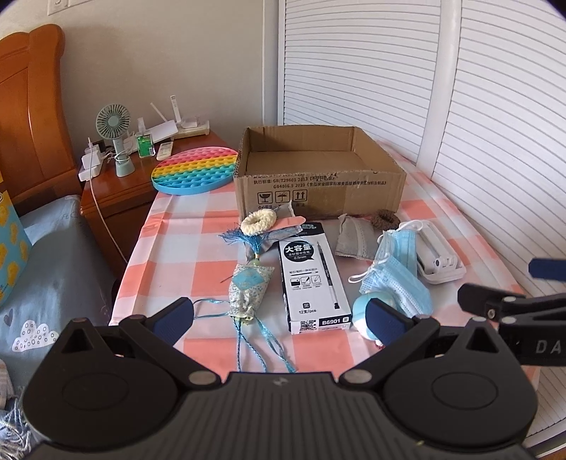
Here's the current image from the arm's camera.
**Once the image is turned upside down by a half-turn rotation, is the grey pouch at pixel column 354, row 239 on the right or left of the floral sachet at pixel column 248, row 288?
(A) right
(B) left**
(B)

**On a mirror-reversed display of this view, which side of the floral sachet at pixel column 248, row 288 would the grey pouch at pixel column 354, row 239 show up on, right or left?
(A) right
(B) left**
(B)

